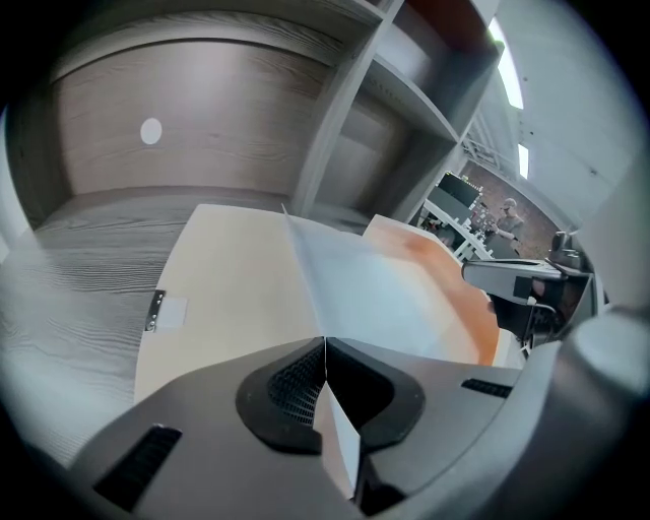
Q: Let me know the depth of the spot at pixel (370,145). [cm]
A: I'd say 30.2 cm.
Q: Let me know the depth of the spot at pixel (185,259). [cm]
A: I'd say 12.3 cm.
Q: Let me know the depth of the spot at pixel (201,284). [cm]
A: I'd say 11.7 cm.
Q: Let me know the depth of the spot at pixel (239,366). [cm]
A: I'd say 6.0 cm.
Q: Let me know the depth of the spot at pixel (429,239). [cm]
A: I'd say 32.2 cm.
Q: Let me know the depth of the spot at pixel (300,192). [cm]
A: I'd say 25.6 cm.
